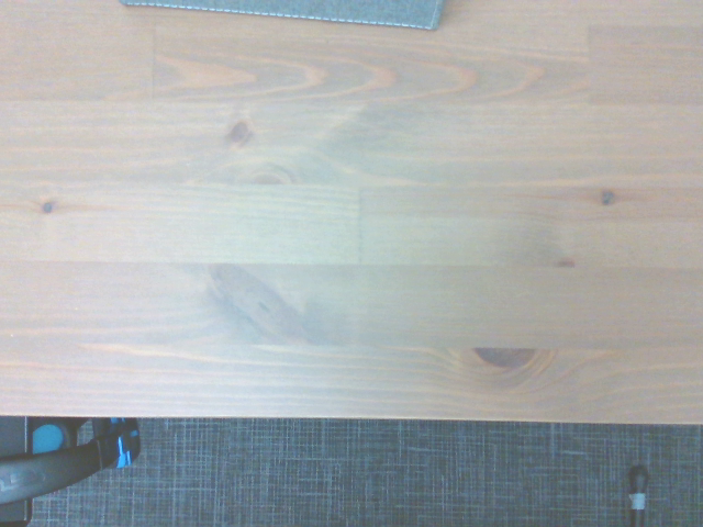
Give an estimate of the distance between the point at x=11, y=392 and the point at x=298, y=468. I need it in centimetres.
76.4
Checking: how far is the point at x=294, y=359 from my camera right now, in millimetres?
372
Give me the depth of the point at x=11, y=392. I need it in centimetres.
37.6
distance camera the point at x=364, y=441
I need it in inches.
42.8
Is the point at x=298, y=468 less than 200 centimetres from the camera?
Yep.
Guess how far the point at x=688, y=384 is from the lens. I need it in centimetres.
37.2
